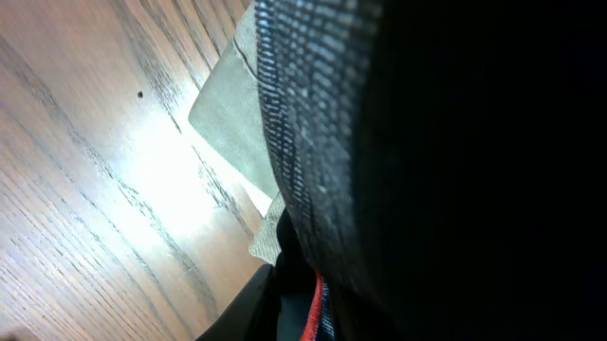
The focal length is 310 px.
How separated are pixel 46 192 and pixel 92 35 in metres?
0.087

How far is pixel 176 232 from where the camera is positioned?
6.41 inches

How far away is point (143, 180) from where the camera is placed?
15.1 cm

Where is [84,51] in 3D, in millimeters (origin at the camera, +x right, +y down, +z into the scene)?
(-92, -50, 127)

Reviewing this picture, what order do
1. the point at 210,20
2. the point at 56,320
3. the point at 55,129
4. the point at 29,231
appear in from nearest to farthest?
1. the point at 210,20
2. the point at 55,129
3. the point at 29,231
4. the point at 56,320

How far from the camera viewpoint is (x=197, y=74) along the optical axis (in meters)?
0.129

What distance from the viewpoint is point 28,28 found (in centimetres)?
12.5

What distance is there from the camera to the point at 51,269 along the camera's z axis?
17.7 centimetres

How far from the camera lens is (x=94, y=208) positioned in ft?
0.523

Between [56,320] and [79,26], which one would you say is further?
[56,320]

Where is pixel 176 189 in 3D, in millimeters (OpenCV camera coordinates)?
(-64, 9, 152)

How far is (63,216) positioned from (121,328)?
8.4 cm

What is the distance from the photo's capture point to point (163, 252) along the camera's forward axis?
168 mm

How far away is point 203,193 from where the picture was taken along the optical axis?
0.152 m

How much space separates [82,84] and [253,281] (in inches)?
4.71

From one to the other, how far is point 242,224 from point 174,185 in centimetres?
3.8

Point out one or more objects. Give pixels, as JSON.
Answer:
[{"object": "grey waistband", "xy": [313, 142]}]

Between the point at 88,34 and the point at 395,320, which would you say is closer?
the point at 395,320
